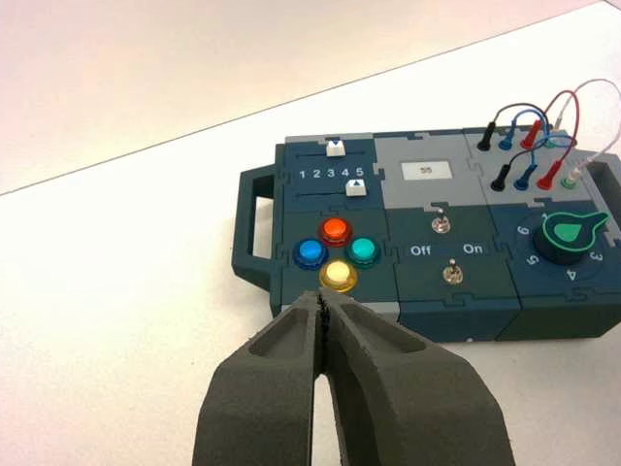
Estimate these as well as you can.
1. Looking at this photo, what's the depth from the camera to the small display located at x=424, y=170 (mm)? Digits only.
445
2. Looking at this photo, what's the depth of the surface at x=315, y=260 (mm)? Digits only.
382
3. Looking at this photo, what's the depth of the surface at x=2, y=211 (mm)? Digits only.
540
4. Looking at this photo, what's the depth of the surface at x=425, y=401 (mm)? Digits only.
73
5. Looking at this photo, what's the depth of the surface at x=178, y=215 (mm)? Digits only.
528
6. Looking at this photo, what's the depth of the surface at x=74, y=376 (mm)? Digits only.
414
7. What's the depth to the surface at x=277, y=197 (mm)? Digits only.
431
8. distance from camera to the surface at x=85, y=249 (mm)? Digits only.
502
